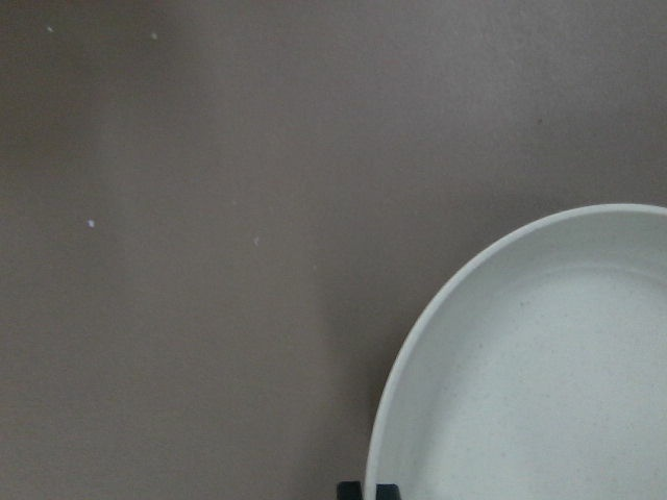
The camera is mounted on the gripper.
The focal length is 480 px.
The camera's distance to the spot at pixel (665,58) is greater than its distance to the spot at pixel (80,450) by 4.9 cm.
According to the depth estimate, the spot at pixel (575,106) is 20.8 cm from the camera.
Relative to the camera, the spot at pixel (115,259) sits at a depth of 17.8 cm.
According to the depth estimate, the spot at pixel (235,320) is 17.9 cm from the camera.
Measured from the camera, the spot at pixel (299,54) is 19.8 cm away.
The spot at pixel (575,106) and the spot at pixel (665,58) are 5.2 cm apart.
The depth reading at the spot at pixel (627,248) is 18.5 cm.
